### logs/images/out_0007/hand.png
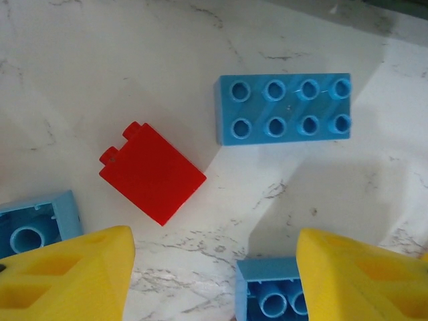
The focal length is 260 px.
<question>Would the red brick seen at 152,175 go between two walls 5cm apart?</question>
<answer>yes</answer>
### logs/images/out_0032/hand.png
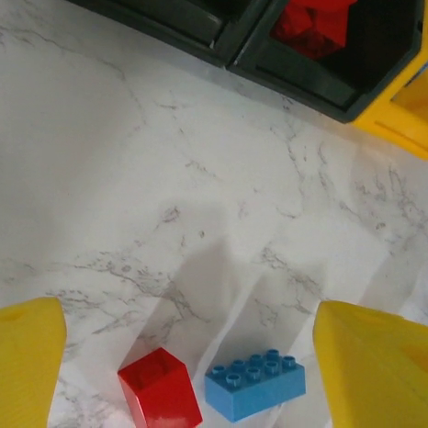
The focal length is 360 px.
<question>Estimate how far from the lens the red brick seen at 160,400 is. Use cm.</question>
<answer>19.3cm</answer>
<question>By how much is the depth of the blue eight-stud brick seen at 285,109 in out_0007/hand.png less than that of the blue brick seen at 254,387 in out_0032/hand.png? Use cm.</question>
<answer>10.6cm</answer>
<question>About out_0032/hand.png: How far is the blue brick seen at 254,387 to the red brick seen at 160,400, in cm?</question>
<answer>6.6cm</answer>
